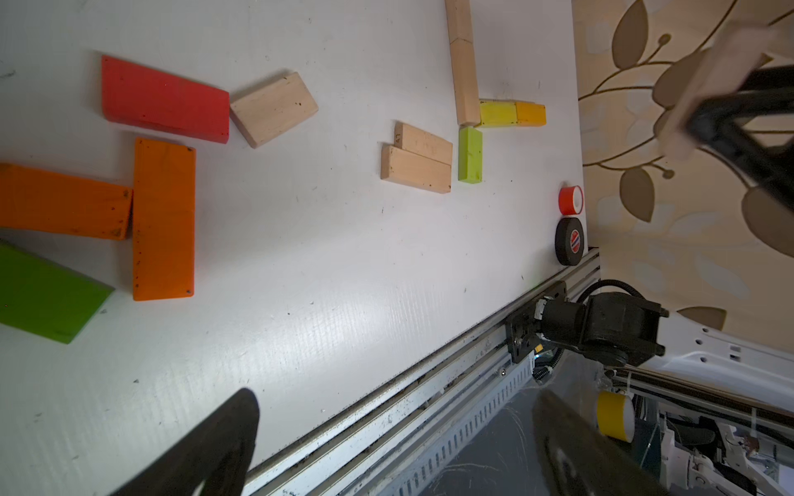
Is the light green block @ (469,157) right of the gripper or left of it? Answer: Right
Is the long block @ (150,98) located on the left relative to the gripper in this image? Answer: Yes
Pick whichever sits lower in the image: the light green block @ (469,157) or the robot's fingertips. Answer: The robot's fingertips
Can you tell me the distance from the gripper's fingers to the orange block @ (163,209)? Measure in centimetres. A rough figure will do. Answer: 17 cm
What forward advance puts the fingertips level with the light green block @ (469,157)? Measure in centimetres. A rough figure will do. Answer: 29 cm
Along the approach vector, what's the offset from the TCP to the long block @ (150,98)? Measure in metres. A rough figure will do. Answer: 0.12 m
